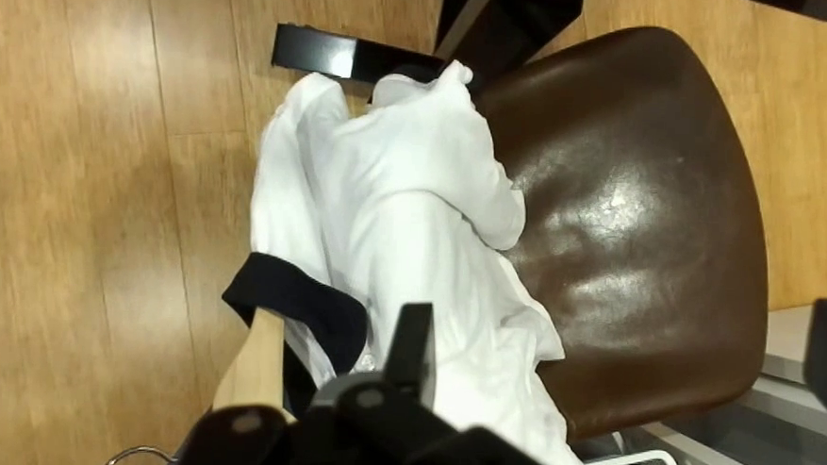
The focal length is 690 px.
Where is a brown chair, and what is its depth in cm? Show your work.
Location: (635, 229)
Opposite edges: (580, 42), (687, 416)
Apparent span = √((687 - 580)² + (416 - 42)²) = 389 px
Actual span ≈ 54.8 cm
Depth = focal length × actual span / apparent span = 690 × 54.8 / 389 = 97.2 cm
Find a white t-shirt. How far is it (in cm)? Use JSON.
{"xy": [417, 210], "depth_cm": 49.8}
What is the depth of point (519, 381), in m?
0.620
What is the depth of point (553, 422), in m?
0.652
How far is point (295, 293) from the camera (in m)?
0.488
